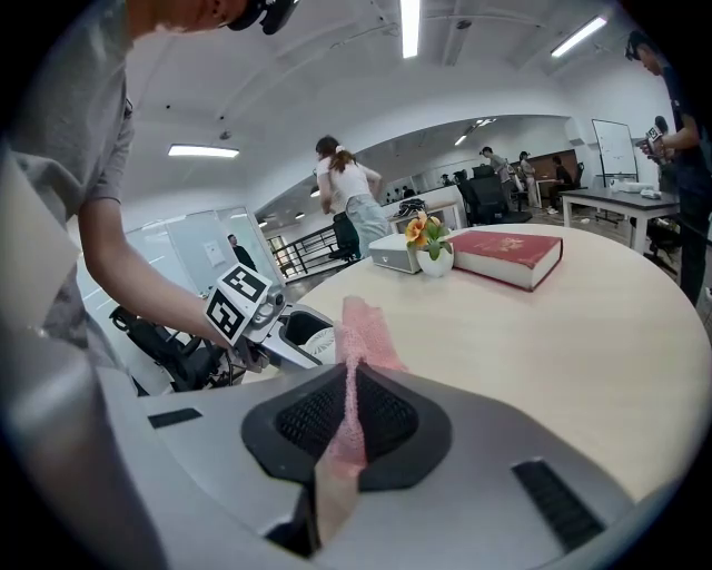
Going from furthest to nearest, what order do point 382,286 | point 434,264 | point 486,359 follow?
point 382,286 → point 434,264 → point 486,359

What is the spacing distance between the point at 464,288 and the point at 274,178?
14.357 feet

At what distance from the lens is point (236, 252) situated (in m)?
3.238

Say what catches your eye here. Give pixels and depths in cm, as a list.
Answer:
- pink cloth (359, 333): 13.0 cm
- red book (506, 255): 25.1 cm

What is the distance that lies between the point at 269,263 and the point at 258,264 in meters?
0.341

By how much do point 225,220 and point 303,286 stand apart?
7.757 ft

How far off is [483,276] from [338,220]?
3.307m

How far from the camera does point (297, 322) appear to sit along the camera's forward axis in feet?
0.880

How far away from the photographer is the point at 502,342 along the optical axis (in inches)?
6.53

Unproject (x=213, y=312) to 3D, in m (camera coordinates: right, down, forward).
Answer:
(-0.186, 0.039, 0.177)

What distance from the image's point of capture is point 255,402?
0.053 m

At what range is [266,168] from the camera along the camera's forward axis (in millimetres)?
3185

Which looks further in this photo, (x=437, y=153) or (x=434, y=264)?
(x=437, y=153)

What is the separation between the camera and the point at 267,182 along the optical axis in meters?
3.343

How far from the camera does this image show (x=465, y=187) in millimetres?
2103

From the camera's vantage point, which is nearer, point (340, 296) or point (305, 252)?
point (340, 296)

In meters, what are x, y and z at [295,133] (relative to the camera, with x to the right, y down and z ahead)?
(-1.288, -3.144, 2.717)

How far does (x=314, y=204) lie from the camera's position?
485.4cm
